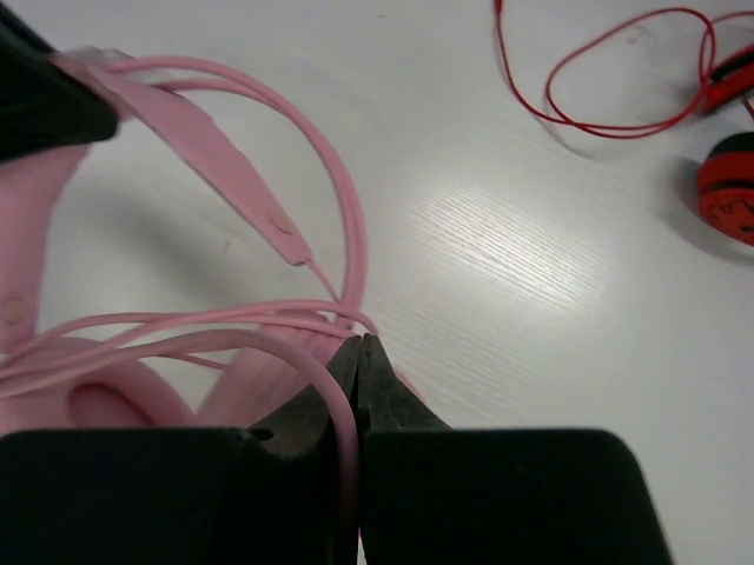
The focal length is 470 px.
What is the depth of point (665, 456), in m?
0.375
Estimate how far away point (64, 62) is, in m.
0.185
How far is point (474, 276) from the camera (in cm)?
37.7
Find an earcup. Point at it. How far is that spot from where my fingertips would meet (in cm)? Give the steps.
Where the fingertips would meet: at (363, 346), depth ≈ 14.9 cm
Earcup: at (726, 173), depth ≈ 33.6 cm
Forward = object depth − fingertip depth = 33.6 − 14.9 = 18.7 cm
Right of the fingertips ≈ 25.8 cm
Down from the fingertips ≈ -10.1 cm
Total distance = √(forward² + right² + down²) = √(18.7² + 25.8² + (-10.1)²) = 33.4 cm
